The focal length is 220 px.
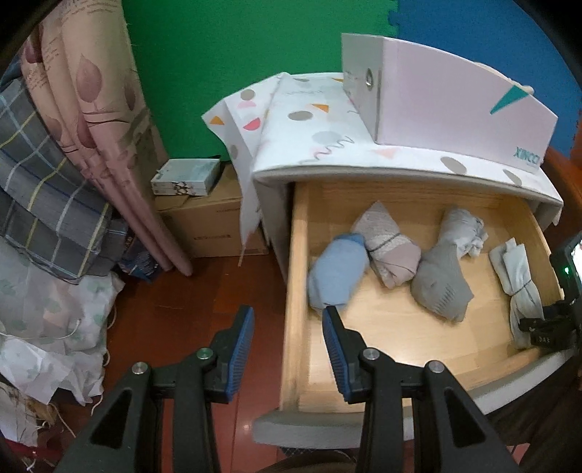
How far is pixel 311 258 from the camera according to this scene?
287mm

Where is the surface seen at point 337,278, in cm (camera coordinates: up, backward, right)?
(-2.9, -21.7, 4.9)

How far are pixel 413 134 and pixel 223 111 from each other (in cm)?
37.4

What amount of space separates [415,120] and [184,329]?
0.692 m

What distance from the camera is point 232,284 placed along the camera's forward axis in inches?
25.21

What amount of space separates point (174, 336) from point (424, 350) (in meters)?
0.627

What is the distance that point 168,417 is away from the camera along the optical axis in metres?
0.433

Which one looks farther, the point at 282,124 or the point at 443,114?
the point at 282,124

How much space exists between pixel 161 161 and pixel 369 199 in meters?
0.574

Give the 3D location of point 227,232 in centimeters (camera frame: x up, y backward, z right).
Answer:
(4.7, -58.7, -16.2)

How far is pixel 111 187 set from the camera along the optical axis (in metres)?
0.374

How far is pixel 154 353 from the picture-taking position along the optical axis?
1.772 ft

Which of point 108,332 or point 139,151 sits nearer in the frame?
point 139,151

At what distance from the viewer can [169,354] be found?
0.537 metres

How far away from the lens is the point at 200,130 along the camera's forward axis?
518 millimetres

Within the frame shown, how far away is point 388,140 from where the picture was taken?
0.187m

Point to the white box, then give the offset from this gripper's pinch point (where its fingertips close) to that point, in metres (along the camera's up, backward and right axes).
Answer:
(455, 116), offset (0.167, -0.015, 0.167)

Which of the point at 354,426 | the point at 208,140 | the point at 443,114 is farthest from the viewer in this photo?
the point at 208,140
